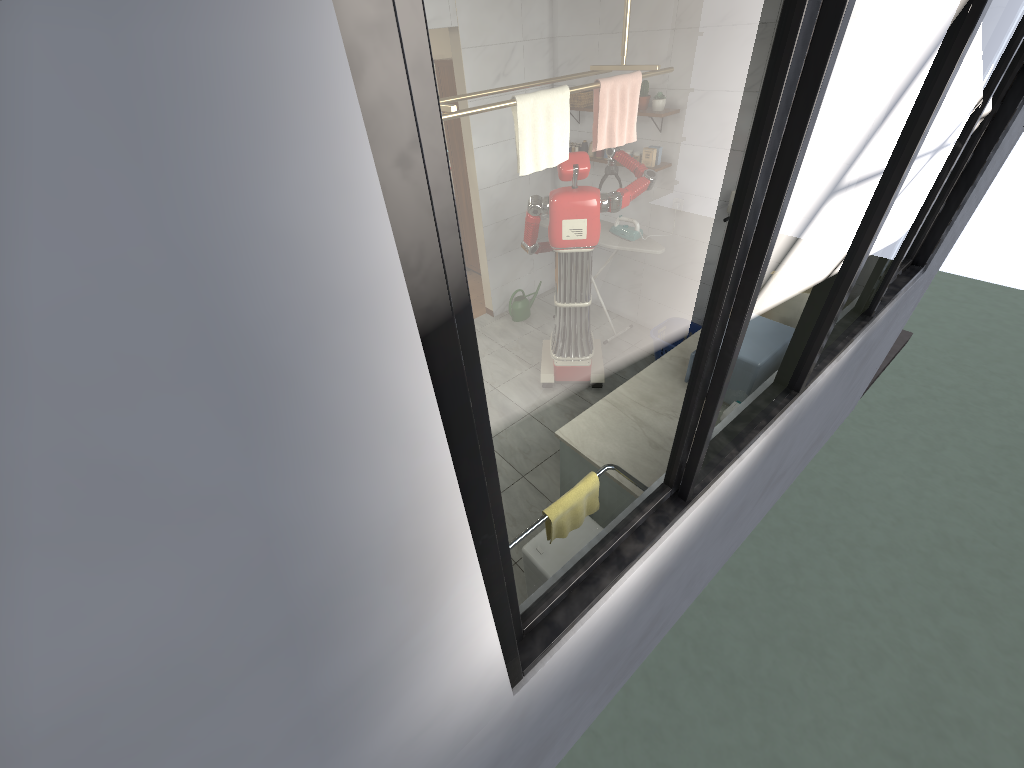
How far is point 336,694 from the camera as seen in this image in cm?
41.3

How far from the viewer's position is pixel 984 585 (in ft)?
33.597

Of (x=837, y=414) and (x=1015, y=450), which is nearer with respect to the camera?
(x=837, y=414)

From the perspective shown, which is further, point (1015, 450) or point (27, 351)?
point (1015, 450)

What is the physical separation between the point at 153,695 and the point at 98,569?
12.4cm

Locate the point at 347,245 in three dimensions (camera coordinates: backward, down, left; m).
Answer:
(-0.222, -0.073, 0.086)

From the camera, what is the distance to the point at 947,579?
10.407 meters

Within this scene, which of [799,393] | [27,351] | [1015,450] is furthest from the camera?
[1015,450]

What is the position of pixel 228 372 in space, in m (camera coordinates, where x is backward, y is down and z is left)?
(-0.213, -0.006, 0.143)

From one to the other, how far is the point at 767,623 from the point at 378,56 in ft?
42.274

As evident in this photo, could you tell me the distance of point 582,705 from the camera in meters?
1.370

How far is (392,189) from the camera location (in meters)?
0.234

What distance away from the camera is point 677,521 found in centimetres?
106.3

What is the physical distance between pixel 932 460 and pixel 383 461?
18.344m

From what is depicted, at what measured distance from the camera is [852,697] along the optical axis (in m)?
8.812

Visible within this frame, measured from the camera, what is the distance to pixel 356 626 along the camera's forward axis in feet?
1.255

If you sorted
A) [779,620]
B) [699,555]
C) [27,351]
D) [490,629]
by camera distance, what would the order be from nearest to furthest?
[27,351]
[490,629]
[699,555]
[779,620]

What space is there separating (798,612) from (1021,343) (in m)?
16.570

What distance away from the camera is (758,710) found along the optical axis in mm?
8768

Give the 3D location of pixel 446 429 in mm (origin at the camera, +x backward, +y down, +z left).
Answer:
(-353, 38, 55)

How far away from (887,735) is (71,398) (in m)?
13.073

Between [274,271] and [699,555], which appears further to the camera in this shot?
[699,555]

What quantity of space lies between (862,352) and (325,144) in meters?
2.234
